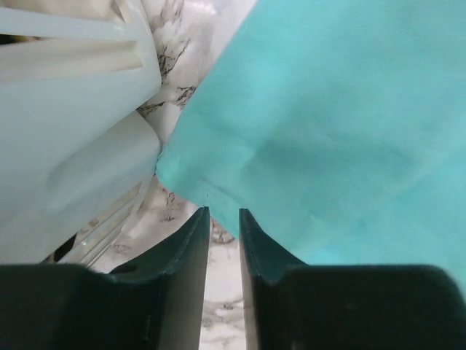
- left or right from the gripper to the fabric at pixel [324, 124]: right
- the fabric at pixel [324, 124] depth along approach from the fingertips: 4.5 centimeters
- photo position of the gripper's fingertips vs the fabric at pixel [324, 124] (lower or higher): lower
